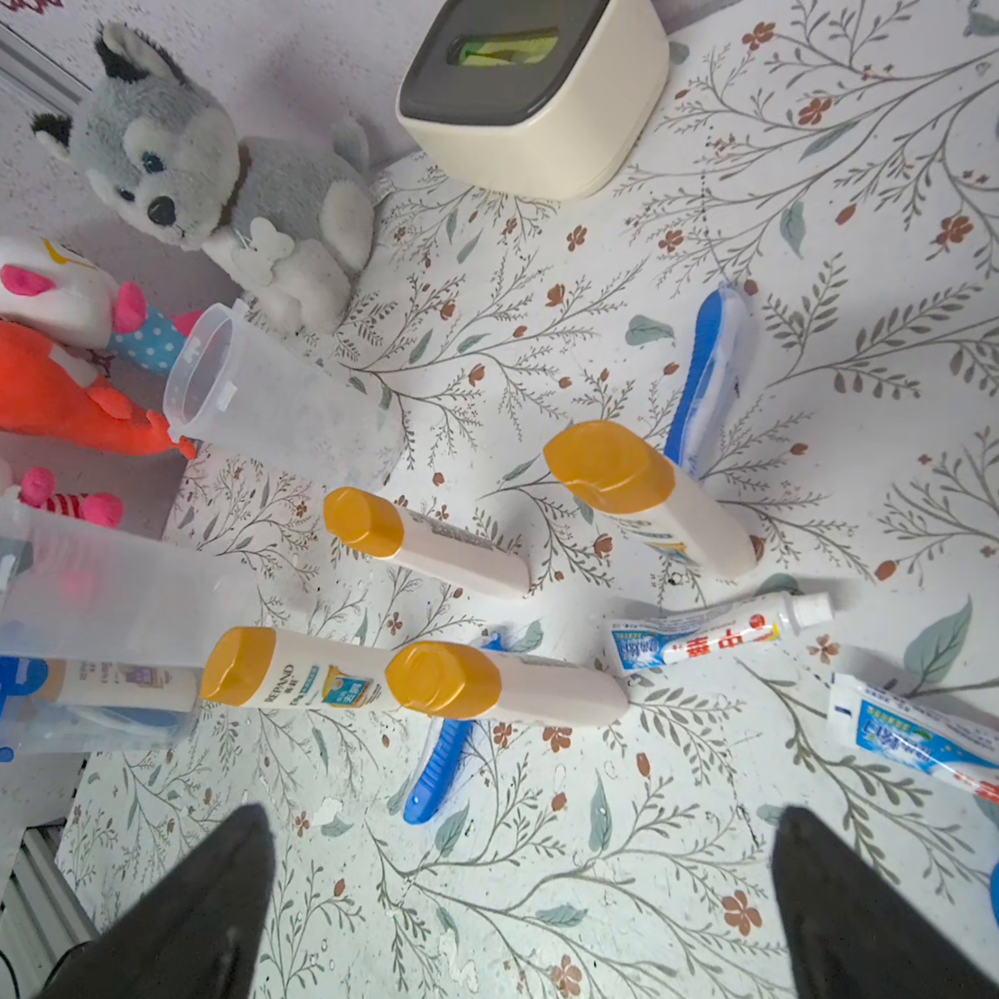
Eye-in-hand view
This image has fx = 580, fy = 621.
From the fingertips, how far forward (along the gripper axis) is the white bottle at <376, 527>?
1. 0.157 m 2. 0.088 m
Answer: 1. 0.157 m
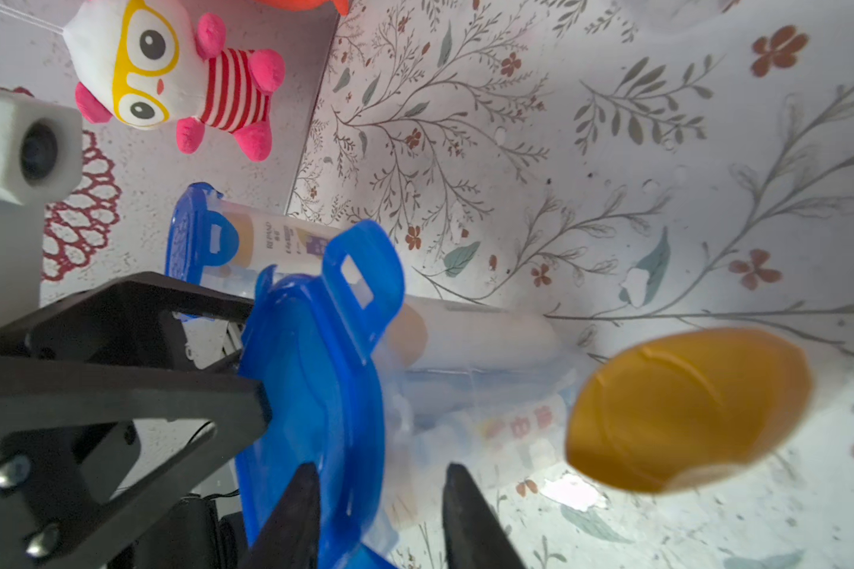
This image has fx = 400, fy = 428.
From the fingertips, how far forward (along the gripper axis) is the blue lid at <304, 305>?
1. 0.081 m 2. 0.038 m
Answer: 2. 0.038 m
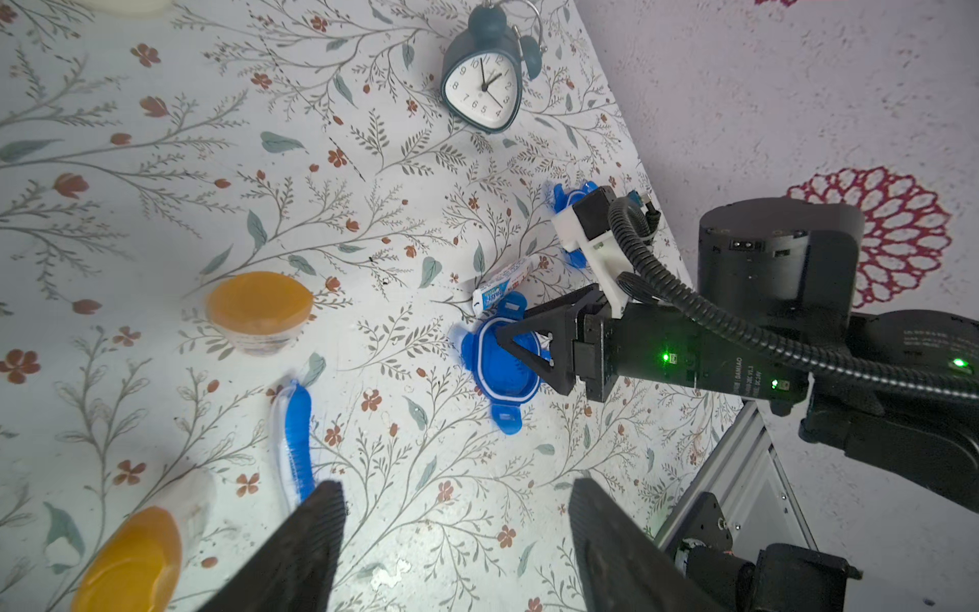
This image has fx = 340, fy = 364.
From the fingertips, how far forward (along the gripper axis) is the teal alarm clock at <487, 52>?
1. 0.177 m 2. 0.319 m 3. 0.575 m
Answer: 2. 0.319 m
